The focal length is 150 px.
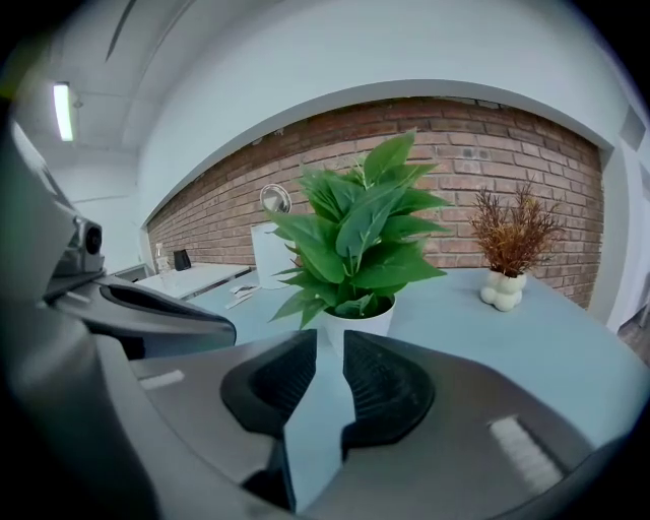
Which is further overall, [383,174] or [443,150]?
[443,150]

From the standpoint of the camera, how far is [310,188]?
6.28 inches

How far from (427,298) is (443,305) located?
0.045 m

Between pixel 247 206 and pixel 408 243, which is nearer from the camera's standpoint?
pixel 408 243

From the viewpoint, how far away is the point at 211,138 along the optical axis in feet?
1.912

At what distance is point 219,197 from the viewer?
816 mm

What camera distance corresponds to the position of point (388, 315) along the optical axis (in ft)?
0.553

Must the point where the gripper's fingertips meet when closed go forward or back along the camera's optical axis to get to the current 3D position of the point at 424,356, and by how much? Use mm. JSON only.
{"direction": "back", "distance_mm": 55}

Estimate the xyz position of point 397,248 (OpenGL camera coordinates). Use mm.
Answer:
(69, 9, -141)

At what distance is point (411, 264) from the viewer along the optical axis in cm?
12.5

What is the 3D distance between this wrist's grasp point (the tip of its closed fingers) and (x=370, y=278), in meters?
0.064

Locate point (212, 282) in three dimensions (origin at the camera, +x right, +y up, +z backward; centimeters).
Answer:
(-54.8, -12.4, -63.4)

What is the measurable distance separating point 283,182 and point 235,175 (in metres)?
0.360

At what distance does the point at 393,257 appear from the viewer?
0.452ft

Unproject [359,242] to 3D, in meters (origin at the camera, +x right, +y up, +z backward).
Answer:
(0.029, 0.013, -0.135)

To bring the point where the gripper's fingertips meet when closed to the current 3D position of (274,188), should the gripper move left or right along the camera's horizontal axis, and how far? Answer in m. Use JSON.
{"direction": "left", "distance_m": 0.172}

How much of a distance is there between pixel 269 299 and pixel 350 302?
32.9 cm

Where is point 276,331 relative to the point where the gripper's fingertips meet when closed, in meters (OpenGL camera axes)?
(-0.091, -0.093, -0.169)

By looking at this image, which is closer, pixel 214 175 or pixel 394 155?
pixel 394 155

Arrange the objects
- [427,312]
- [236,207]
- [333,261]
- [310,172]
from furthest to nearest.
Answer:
[236,207], [427,312], [310,172], [333,261]

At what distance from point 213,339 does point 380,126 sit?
71.2 cm

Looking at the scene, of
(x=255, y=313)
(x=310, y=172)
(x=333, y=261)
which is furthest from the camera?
(x=255, y=313)

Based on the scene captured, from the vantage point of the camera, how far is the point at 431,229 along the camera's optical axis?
136 millimetres

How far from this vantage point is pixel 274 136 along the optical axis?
600mm

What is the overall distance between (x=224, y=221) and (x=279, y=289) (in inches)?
27.18

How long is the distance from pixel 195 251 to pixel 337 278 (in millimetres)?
1462

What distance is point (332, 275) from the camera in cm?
12.9
